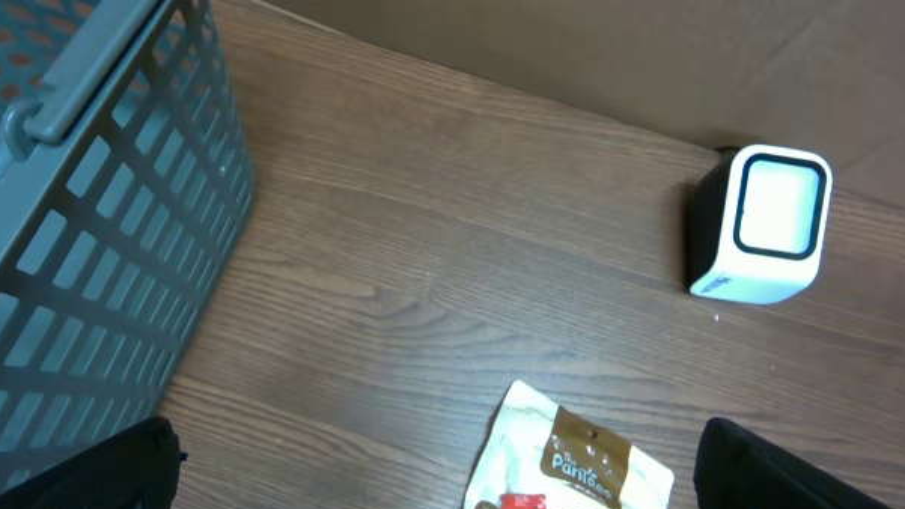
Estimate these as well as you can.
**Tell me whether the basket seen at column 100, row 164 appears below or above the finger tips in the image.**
above

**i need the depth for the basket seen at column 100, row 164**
roughly 21.0 cm

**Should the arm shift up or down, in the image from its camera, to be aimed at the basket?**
up

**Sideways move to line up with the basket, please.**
left: 14.3 cm

